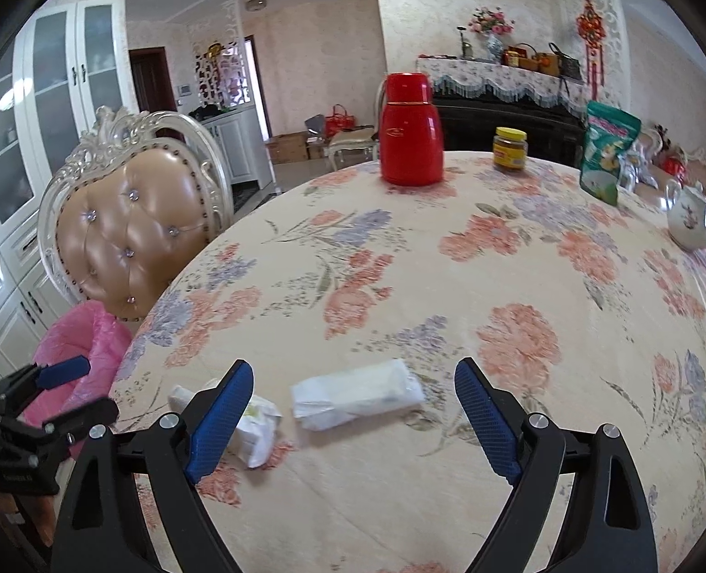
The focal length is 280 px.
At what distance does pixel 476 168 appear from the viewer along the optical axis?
2.004ft

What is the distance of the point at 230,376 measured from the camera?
0.321 feet

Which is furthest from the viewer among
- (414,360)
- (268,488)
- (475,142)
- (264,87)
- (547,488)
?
(264,87)

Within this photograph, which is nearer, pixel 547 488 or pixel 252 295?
pixel 547 488

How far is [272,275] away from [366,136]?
260.3cm

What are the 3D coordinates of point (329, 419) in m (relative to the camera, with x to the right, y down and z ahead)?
(-0.017, 0.093, 0.182)

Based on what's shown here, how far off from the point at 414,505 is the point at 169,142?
70.3 centimetres

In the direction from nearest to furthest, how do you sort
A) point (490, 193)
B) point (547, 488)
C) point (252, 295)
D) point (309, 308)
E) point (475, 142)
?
point (547, 488), point (309, 308), point (252, 295), point (490, 193), point (475, 142)

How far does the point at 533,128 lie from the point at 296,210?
2.21 meters

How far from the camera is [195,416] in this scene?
7.3cm

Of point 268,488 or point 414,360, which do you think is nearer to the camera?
point 268,488

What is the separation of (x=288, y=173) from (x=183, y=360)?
3.56m

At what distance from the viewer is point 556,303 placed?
0.26 m

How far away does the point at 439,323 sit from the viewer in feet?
0.88

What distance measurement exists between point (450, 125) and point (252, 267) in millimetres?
2056

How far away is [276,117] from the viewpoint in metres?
3.48

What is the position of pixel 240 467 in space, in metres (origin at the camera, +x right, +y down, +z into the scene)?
(-0.088, 0.140, 0.174)

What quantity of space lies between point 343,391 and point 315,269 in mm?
195

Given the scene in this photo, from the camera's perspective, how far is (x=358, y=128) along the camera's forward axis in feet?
10.14

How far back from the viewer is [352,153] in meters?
2.92

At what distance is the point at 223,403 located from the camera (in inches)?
3.40

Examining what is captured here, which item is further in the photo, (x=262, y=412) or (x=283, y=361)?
(x=283, y=361)

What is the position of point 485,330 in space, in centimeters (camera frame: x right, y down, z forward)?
(12.9, 4.3, 25.2)
